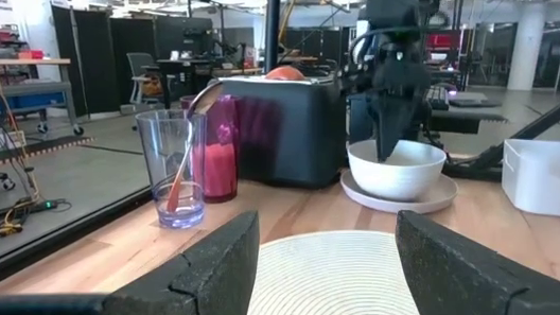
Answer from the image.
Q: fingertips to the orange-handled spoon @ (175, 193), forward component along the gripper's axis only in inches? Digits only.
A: 12
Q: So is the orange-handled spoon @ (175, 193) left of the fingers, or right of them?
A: left
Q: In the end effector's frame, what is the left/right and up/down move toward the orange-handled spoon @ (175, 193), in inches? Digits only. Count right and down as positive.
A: -7, 5
